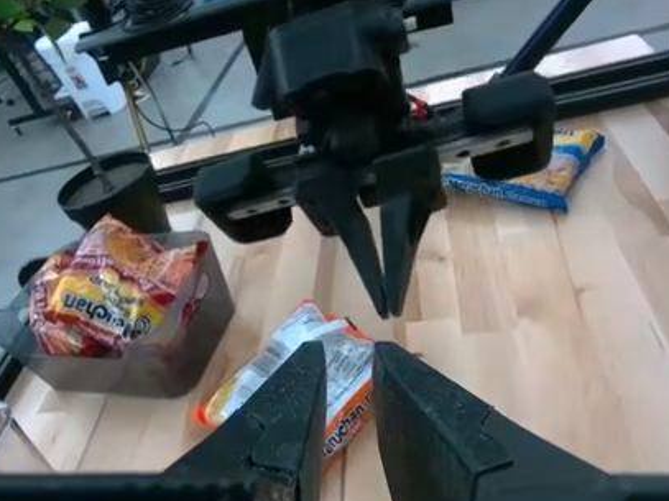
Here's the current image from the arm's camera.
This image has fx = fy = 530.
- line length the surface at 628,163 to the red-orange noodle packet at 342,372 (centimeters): 35.6
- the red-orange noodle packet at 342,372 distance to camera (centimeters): 38.9
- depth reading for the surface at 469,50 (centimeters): 298.3
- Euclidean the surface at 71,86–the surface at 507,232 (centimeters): 400.5
